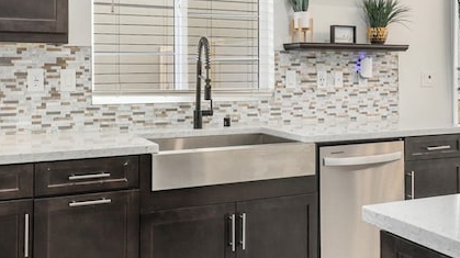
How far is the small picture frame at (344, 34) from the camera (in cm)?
361.9
